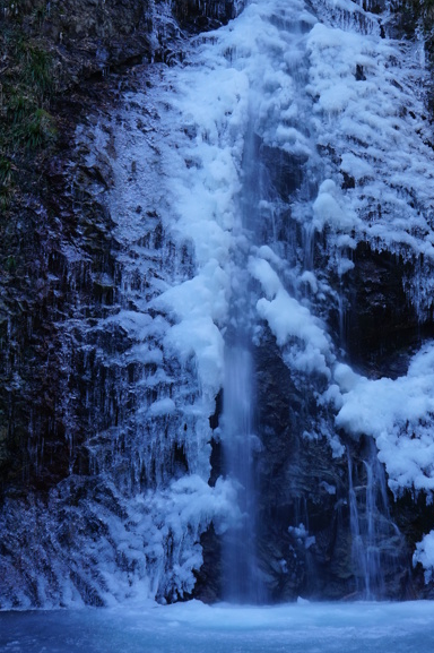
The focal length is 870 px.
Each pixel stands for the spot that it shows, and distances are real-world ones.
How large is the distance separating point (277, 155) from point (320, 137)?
0.53m

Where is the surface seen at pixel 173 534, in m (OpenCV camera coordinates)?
(-0.33, 1.63, 7.04)

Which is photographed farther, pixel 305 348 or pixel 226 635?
pixel 305 348

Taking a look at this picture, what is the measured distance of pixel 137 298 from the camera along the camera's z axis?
7.97m

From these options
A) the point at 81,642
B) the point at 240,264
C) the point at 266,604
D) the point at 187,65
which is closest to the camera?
the point at 81,642

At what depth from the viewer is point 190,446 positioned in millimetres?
7334

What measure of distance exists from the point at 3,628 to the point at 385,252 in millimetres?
4618

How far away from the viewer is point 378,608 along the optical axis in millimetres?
6664

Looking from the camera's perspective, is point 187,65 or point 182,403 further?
point 187,65

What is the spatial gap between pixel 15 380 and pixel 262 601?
2714 mm

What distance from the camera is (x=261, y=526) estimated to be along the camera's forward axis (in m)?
7.17

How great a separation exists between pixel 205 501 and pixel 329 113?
4549mm

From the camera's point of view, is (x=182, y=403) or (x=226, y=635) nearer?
(x=226, y=635)

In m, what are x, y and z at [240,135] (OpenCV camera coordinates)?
(0.25, -2.07, 9.25)

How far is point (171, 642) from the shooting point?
569cm

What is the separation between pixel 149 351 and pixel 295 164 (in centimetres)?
272

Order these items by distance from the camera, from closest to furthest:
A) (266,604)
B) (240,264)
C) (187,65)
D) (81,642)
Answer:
(81,642)
(266,604)
(240,264)
(187,65)

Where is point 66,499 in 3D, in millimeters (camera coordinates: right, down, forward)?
(-1212, 1386, 7266)

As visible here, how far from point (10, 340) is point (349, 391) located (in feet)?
9.82

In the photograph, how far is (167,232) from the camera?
839 cm

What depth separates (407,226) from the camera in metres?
8.48

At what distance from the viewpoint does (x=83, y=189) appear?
8.53 meters

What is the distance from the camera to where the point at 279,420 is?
7.57 meters
